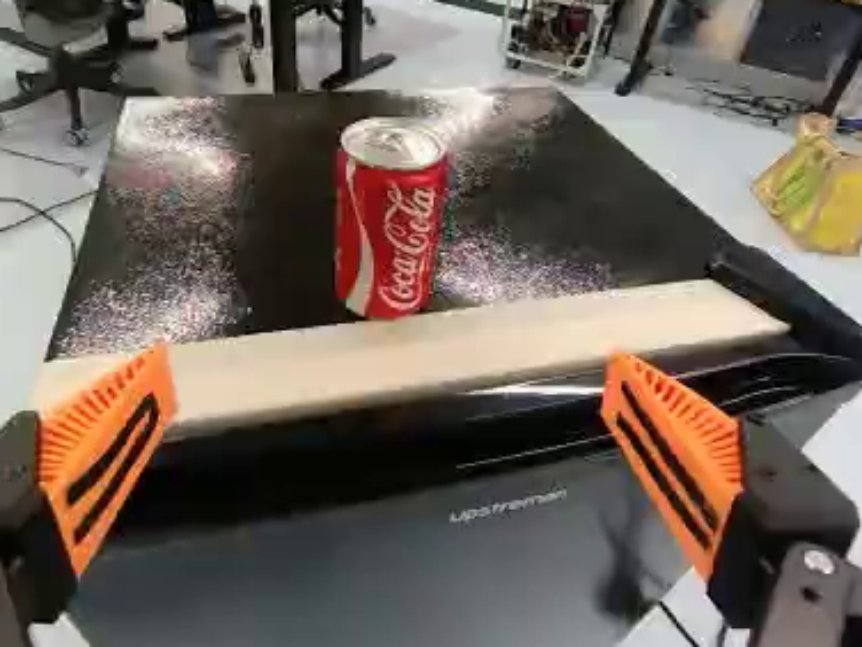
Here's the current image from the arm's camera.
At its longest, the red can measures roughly 11 centimetres.
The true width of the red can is 6 centimetres.
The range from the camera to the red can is 28 centimetres.
